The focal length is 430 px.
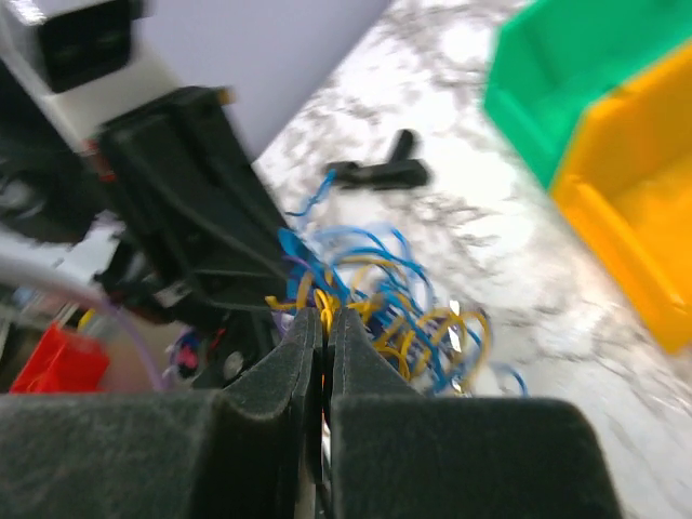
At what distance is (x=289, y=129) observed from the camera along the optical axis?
2.093ft

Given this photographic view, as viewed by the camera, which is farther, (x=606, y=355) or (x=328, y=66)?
(x=328, y=66)

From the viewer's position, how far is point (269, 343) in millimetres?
454

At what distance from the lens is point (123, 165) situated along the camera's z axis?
183 millimetres

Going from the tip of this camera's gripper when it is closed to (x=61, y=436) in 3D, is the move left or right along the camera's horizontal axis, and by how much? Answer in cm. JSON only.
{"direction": "left", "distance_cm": 1.6}

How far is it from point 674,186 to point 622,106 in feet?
0.25

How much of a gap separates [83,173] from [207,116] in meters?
0.10

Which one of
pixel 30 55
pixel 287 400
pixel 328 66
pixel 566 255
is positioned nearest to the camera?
pixel 287 400

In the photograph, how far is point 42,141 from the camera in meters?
0.22

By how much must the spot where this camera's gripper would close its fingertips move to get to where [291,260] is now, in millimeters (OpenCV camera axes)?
(-21, -20, 48)

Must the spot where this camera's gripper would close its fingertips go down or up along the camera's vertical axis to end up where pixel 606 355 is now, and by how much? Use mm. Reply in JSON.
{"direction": "down", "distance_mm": 35}

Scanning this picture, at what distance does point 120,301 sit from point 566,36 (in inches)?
17.51

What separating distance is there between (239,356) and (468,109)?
0.35m

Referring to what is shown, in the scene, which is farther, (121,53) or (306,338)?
(121,53)

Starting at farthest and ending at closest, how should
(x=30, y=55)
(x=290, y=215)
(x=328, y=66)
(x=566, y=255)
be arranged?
1. (x=328, y=66)
2. (x=290, y=215)
3. (x=566, y=255)
4. (x=30, y=55)

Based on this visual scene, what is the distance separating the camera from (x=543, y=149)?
0.28 m

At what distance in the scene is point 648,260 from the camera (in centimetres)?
21.4

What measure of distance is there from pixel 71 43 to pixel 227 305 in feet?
0.43

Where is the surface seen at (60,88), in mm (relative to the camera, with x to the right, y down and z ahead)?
(-119, -72, 173)

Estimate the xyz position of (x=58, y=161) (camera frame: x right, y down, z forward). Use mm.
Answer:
(-161, -56, 233)

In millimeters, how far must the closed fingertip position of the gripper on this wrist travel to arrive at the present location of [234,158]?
99

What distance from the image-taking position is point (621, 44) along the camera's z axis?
32.3cm

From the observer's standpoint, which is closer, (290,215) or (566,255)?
(566,255)

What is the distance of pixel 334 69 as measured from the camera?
2.240ft

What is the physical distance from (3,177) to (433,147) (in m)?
0.34

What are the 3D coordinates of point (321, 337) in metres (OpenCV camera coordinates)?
(-0.007, 0.020, 0.110)

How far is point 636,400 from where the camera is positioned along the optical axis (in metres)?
0.23
